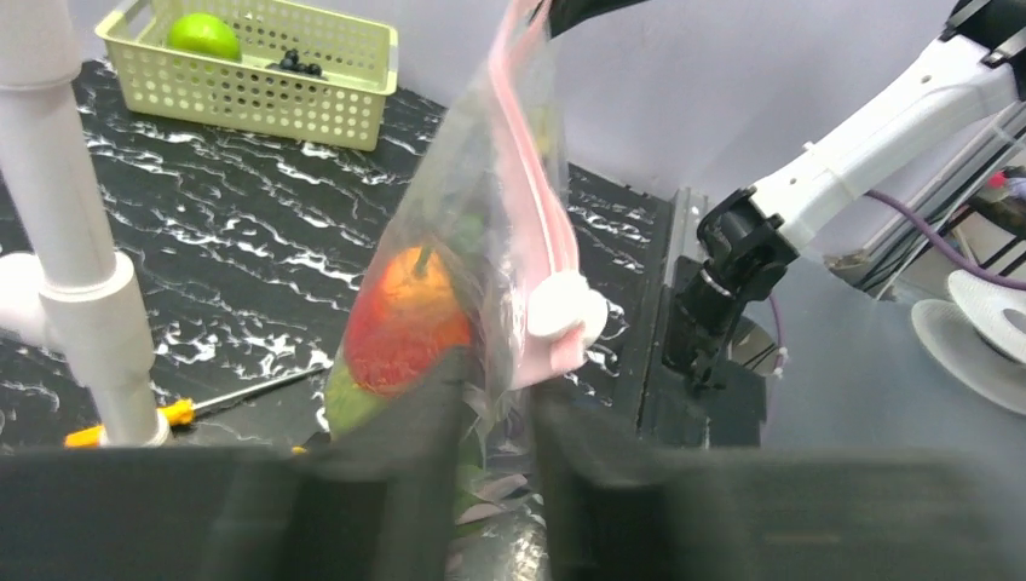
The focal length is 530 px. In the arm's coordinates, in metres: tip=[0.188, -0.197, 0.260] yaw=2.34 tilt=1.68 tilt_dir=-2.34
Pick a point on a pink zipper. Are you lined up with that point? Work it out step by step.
Pink zipper: at (531, 157)
Going straight down, the gripper lands at: (495, 357)
Offset right in the picture ≈ -0.006 m (measured in the arm's xy plane; from this camera angle, the point appears right of the landing spot)
Offset up in the picture ≈ 0.025 m
Picture right, in the arm's axes = (cos(yaw), sin(yaw)) = (cos(2.34), sin(2.34)) = (-0.696, 0.718)
Picture up, in the arm's axes = (-sin(yaw), cos(yaw)) = (-0.718, -0.696)
Move = offset right * picture right + offset up * picture up = -0.006 * (-0.696, 0.718) + 0.025 * (-0.718, -0.696) = (-0.014, -0.022) m
Goal = tip + move = (0.188, -0.197) + (-0.014, -0.022) = (0.174, -0.219) m
Distance to move = sqrt((-0.014)^2 + (-0.022)^2) = 0.026 m
Lined up (within 0.02 m)? 0.026 >= 0.02, so no
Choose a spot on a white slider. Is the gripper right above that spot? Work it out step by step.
White slider: at (565, 310)
Going straight down, the gripper lands at: (495, 357)
Offset right in the picture ≈ 0.000 m
Offset up in the picture ≈ -0.024 m (measured in the arm's xy plane; from this camera angle, the point appears above the landing spot)
Picture right, in the arm's axes = (cos(yaw), sin(yaw)) = (cos(2.34), sin(2.34)) = (-0.696, 0.718)
Picture up, in the arm's axes = (-sin(yaw), cos(yaw)) = (-0.718, -0.696)
Move = offset right * picture right + offset up * picture up = 0.000 * (-0.696, 0.718) + (-0.024) * (-0.718, -0.696) = (0.017, 0.017) m
Goal = tip + move = (0.188, -0.197) + (0.017, 0.017) = (0.205, -0.180) m
Distance to move = sqrt(0.017^2 + 0.017^2) = 0.024 m
Lined up (within 0.02 m)? 0.024 >= 0.02, so no
